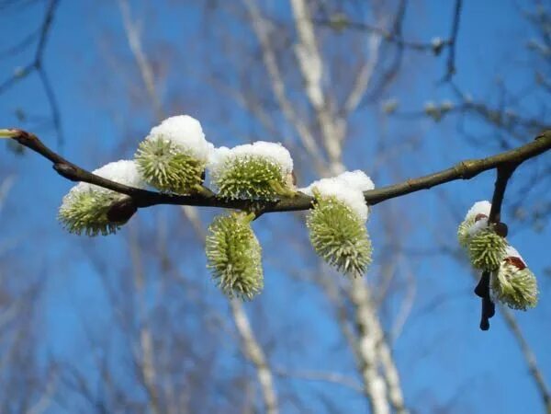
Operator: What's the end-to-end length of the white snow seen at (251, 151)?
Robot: About 2.7 centimetres, I think.
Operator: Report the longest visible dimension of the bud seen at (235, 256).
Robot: Looks like 2.7 centimetres.
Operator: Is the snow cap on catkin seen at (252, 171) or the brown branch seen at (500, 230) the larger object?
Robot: That would be the brown branch.
